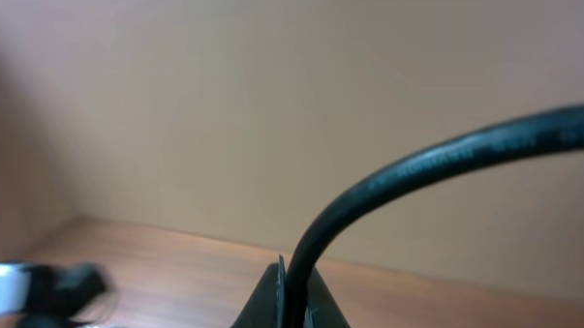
Point x=404, y=262 and point x=186, y=243 differ in depth, and the closer of them is point x=404, y=262.
Of point x=20, y=193 and point x=240, y=74, the shallower in depth is point x=240, y=74.
Point x=240, y=74 and point x=24, y=153 sit about 73.4 centimeters from each other.
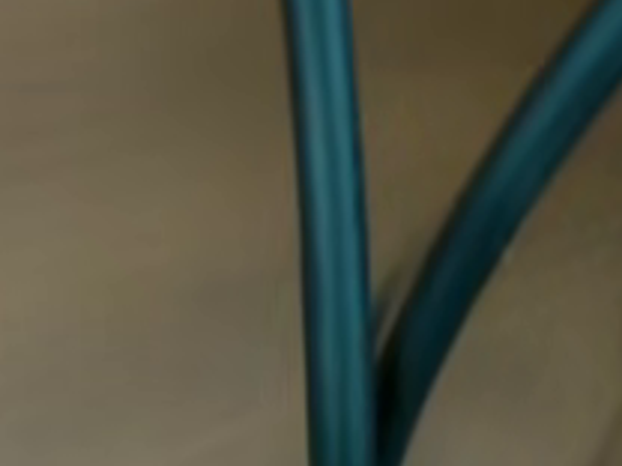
Point x=426, y=350 and point x=76, y=434 differ in depth, and the closer of them is point x=426, y=350.
Of point x=64, y=216 and point x=614, y=46, the shallower in depth is point x=614, y=46.
Point x=76, y=434 and point x=614, y=46 sit about 31.8 centimeters from each other.
